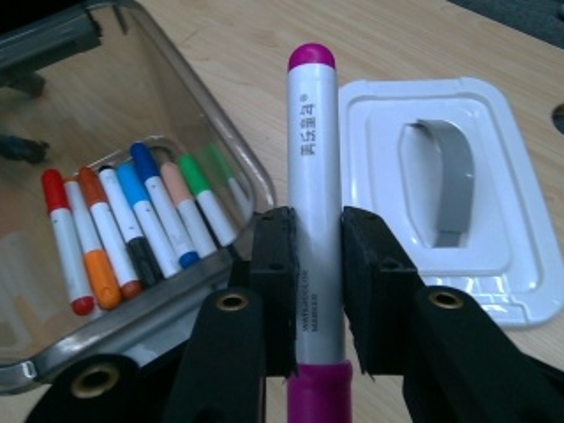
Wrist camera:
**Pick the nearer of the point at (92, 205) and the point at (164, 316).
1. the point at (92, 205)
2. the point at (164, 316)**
2. the point at (164, 316)

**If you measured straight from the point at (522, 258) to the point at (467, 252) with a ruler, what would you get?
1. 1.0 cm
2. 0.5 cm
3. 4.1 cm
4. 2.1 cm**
3. 4.1 cm

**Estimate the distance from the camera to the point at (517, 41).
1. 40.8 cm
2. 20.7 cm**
1. 40.8 cm

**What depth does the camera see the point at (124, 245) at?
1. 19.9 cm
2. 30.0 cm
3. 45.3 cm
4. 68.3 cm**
2. 30.0 cm

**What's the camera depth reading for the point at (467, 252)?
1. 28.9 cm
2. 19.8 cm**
1. 28.9 cm

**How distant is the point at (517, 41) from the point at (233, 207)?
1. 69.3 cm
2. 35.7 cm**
2. 35.7 cm

